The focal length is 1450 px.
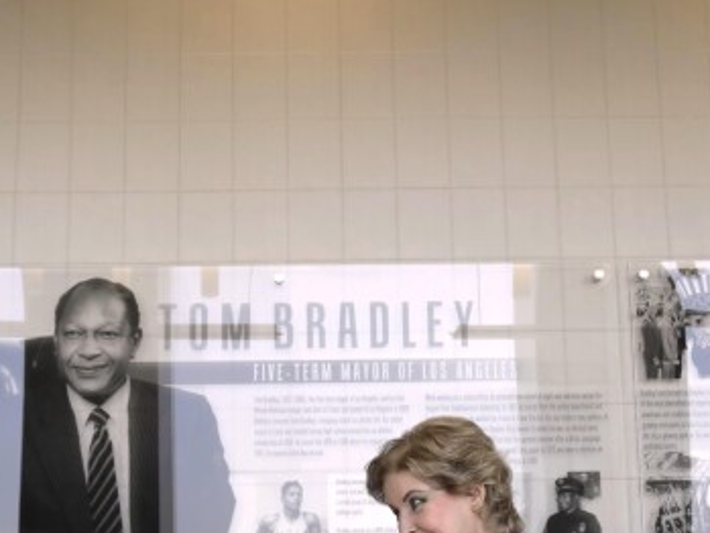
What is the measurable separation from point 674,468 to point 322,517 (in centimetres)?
94

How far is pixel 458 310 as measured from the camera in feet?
12.9

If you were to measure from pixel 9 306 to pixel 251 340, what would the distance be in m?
0.65

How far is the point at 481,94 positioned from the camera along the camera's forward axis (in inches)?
161

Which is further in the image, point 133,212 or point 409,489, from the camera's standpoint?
point 133,212

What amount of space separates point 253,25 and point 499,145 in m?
0.77

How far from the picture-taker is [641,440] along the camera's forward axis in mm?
3854

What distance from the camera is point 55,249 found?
12.8ft

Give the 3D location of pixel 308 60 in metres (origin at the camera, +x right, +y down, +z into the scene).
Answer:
(-0.13, -0.58, 4.08)

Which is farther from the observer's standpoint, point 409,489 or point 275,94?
point 275,94

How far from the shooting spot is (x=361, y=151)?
4.02 m

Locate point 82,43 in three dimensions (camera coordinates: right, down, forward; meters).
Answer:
(-0.76, -0.62, 4.08)

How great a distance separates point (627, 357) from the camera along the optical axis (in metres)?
3.91

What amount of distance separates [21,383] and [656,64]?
1967 millimetres

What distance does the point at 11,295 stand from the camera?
12.7 ft

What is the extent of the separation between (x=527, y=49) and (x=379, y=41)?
1.38 feet

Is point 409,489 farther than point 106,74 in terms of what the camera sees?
No

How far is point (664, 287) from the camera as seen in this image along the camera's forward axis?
13.0 feet

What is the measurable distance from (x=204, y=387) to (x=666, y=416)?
1.24 metres

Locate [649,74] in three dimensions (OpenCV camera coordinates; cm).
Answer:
(83, -54, 413)

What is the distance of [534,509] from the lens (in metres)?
3.81
